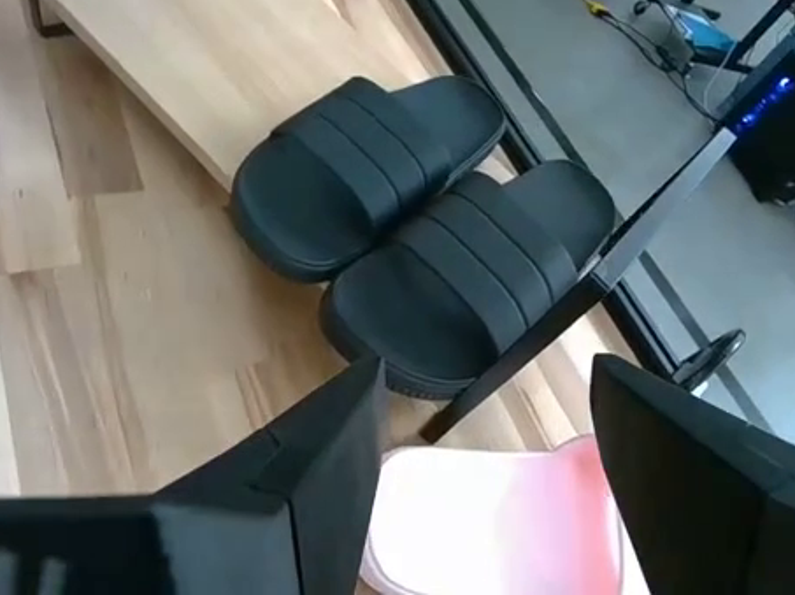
Prompt: How much is the width of the black slide at column 355, row 162 (cm)?
Response: 8.8

Prompt: Camera distance of the black slide at column 355, row 162 (cm)?
Response: 32.7

